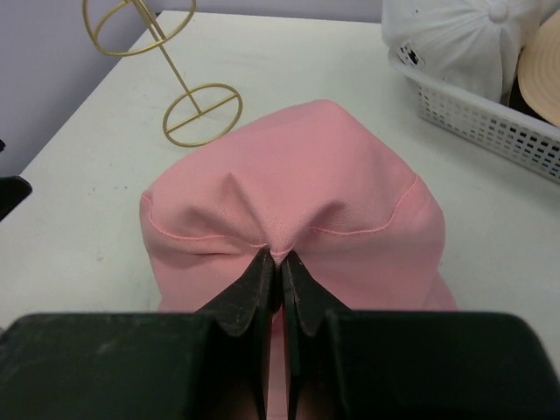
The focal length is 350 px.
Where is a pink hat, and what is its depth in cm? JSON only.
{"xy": [302, 181], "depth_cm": 14.4}
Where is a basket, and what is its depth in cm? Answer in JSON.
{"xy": [526, 140], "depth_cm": 35.6}
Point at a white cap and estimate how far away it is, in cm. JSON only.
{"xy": [465, 43], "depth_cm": 32.8}
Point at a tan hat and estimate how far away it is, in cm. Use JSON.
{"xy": [539, 61], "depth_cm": 35.6}
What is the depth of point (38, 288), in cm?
49.1
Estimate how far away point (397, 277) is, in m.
0.167
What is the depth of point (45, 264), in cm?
51.0
